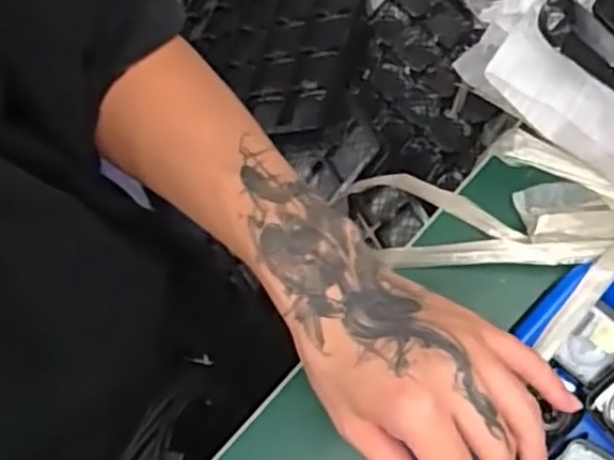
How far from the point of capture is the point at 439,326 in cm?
31.8

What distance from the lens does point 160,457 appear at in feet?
1.517

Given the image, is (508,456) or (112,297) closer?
(508,456)

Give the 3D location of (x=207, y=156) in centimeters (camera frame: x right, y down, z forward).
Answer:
(-4.9, -3.7, 37.8)

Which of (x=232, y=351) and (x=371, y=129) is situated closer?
(x=232, y=351)

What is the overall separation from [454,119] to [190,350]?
1.533ft

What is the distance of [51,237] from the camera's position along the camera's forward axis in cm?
34.3

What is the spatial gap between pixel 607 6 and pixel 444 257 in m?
0.155

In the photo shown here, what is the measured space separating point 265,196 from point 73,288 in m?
0.105

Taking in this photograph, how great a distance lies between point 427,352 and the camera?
304 millimetres

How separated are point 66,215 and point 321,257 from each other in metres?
0.120

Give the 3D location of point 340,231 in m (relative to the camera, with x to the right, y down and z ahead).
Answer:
(0.017, 0.001, 0.349)

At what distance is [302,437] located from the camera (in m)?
0.385

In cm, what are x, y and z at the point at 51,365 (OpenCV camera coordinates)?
(-12.8, 7.0, 37.7)

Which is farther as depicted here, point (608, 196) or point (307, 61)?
point (307, 61)

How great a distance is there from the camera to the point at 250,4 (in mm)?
1052

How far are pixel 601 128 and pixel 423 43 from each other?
0.586m

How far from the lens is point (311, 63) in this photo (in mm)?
928

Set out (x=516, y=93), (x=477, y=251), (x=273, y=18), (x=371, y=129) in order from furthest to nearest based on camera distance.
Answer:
(x=273, y=18)
(x=371, y=129)
(x=477, y=251)
(x=516, y=93)

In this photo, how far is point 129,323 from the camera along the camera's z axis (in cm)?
43.1

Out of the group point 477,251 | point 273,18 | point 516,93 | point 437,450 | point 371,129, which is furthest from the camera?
point 273,18

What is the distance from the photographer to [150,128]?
400mm

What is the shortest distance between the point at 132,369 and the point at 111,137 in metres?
0.141
